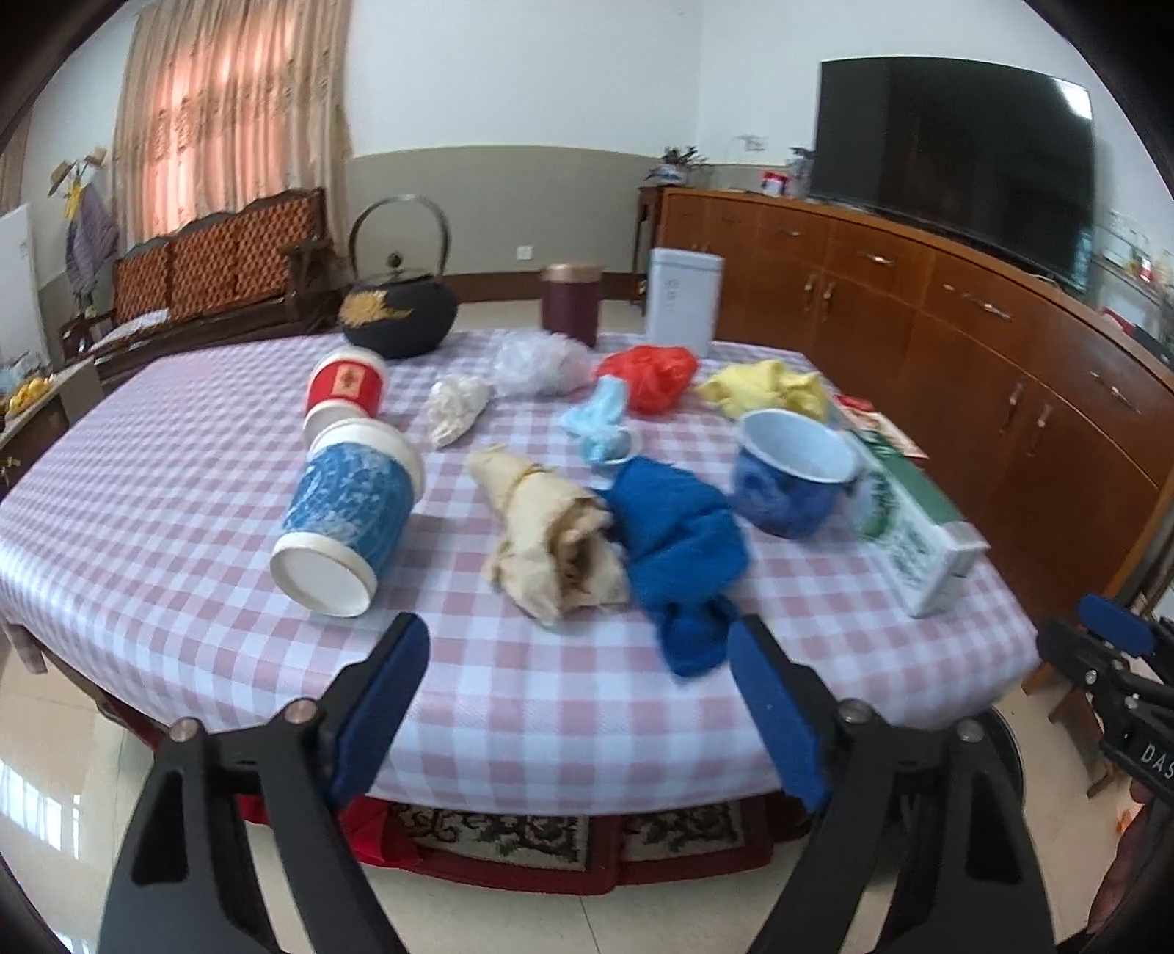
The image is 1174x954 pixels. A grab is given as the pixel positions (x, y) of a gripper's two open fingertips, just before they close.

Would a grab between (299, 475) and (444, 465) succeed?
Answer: Yes

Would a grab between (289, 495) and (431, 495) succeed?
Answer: Yes

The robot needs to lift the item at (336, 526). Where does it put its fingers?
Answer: [[273, 539], [433, 513]]

